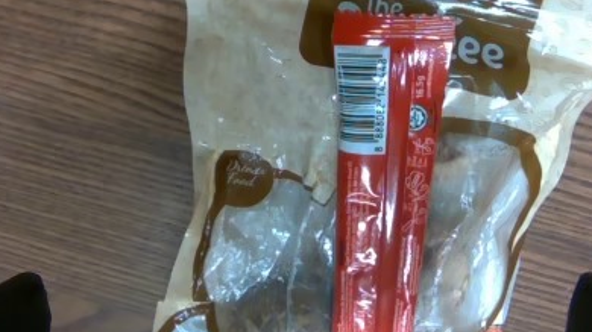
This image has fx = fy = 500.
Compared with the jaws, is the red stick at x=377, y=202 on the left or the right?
Pretty sure it's right.
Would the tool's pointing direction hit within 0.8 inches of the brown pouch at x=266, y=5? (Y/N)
N.
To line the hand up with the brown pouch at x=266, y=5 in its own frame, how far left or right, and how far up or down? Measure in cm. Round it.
You'd move 1 centimeter to the left and 4 centimeters up.
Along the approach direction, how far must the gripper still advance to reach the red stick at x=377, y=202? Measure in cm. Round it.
I'd say 6 centimeters.
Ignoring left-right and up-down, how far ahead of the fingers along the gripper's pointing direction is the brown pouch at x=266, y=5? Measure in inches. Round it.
Roughly 3 inches.
